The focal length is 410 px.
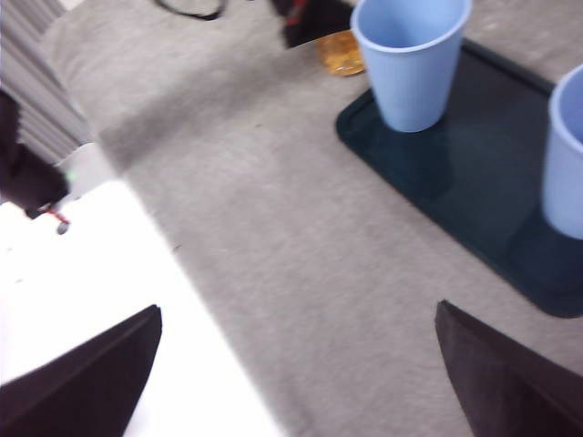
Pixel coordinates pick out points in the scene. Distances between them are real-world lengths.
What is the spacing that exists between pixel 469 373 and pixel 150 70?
56.4 cm

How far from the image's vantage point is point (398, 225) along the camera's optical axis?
349mm

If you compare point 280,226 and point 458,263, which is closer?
point 458,263

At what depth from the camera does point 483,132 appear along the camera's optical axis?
0.365 meters

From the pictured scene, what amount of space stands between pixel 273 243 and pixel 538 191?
0.223 meters

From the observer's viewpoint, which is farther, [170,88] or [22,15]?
[22,15]

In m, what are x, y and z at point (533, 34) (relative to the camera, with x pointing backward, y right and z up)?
(-0.405, 0.231, 0.181)

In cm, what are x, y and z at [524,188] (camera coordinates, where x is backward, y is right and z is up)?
(-33.1, 18.0, 2.3)

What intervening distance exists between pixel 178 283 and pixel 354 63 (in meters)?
0.290

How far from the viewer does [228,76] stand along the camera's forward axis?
1.655 ft

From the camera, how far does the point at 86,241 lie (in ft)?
1.439

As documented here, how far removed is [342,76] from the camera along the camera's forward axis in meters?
0.452

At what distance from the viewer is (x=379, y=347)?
307 mm

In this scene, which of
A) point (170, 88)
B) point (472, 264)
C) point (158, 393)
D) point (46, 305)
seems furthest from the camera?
point (170, 88)

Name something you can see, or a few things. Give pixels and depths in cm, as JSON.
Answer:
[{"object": "tray", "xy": [455, 182], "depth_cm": 35.0}]

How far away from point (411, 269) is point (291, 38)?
248 mm

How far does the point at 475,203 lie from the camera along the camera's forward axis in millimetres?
336

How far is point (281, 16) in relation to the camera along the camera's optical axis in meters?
0.394
